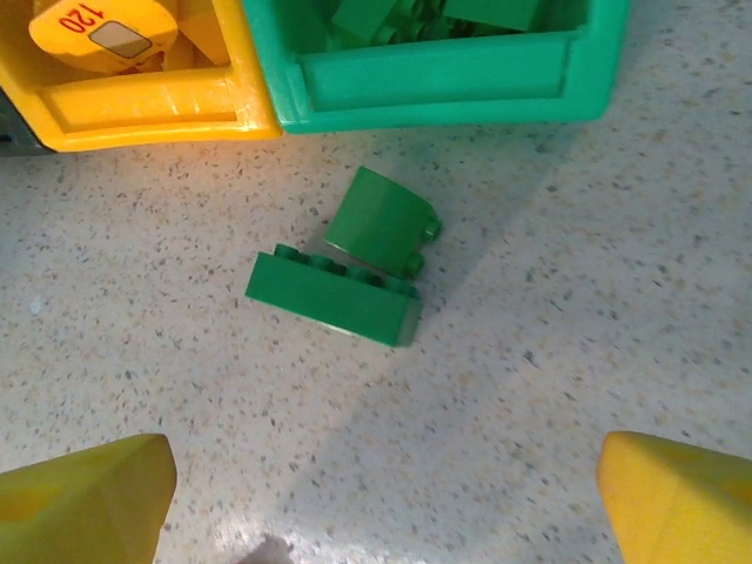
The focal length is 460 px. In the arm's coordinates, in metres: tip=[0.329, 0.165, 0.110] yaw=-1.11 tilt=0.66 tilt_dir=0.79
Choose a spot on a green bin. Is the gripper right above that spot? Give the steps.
Green bin: at (435, 81)
Going straight down, the gripper lands at: (443, 408)
Offset right in the image ~ 0.006 m
Offset up in the image ~ 0.115 m
Image right, in the arm's axes = (cos(yaw), sin(yaw)) = (cos(-1.11), sin(-1.11)) = (0.445, -0.896)
Image up, in the arm's axes = (-sin(yaw), cos(yaw)) = (0.896, 0.445)
Move = offset right * image right + offset up * image up = 0.006 * (0.445, -0.896) + 0.115 * (0.896, 0.445) = (0.106, 0.046) m
New position = tip + move = (0.329, 0.165) + (0.106, 0.046) = (0.435, 0.211) m
Length of the move = sqrt(0.106**2 + 0.046**2) = 0.116 m
Lined up (within 0.02 m)? 0.116 >= 0.02, so no
